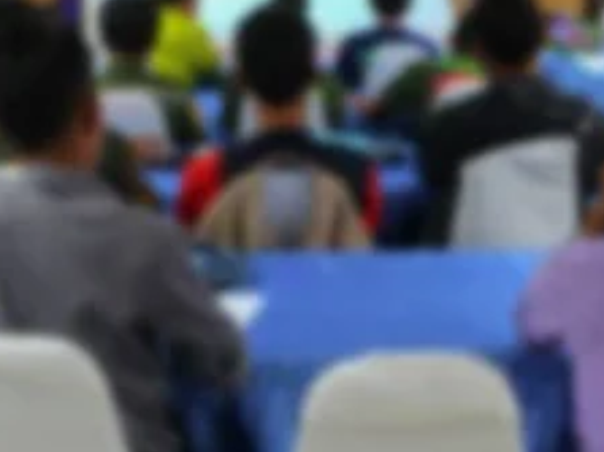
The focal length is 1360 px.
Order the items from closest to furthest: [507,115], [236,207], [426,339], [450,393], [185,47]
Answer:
[450,393] → [426,339] → [236,207] → [507,115] → [185,47]

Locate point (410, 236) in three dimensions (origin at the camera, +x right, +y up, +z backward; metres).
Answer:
(0.27, -0.03, -3.38)

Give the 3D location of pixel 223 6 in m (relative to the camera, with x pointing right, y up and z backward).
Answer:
(-0.54, 1.52, -9.53)

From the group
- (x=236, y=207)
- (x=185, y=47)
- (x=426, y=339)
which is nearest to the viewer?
(x=426, y=339)

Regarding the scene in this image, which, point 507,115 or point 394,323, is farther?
point 507,115

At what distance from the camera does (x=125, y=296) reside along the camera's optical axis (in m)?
1.77

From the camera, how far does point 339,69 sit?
19.0 ft

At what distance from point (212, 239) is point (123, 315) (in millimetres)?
782

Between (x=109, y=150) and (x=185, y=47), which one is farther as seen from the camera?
(x=185, y=47)

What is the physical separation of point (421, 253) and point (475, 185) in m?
0.41

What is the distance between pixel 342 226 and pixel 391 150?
1.17m

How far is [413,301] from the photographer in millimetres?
2231

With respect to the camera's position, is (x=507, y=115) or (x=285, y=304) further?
(x=507, y=115)

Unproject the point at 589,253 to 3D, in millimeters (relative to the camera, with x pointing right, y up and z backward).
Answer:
(369, -35, -1729)

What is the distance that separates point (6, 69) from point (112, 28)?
2322 mm

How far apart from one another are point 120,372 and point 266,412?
0.28m

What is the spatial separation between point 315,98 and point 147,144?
1.03 meters

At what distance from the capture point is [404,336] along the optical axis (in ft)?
6.71

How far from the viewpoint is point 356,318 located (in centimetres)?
214

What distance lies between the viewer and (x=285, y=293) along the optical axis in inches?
89.3

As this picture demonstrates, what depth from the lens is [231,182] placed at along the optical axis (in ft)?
8.39

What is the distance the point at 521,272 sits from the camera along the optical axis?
7.97ft

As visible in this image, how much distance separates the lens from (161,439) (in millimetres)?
1855
